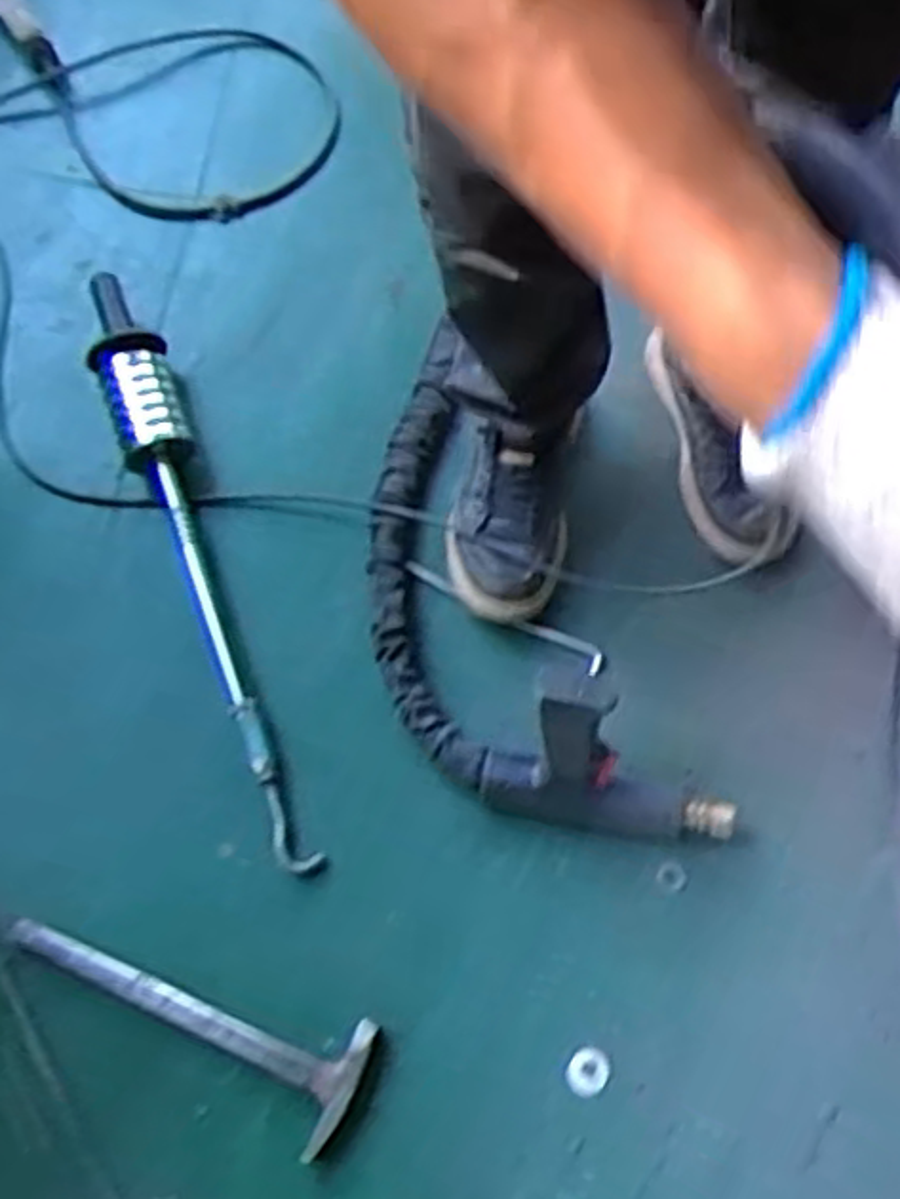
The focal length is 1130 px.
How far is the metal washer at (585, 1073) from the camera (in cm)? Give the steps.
Edge pixels: (587, 1046), (587, 1099)
Physical span across the view: about 4.0 cm
Span in the image = 1099 - 1046 = 53 px
Depth = focal length * physical span / span in the image = 1130 * 4.0 / 53 = 85.3 cm
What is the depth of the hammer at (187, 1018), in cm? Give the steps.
Edge pixels: (0, 920), (322, 1157)
Physical span across the view: about 30.4 cm
Span in the image = sqrt((322 - 0)^2 + (1157 - 920)^2) = 400 px
Depth = focal length * physical span / span in the image = 1130 * 30.4 / 400 = 85.9 cm
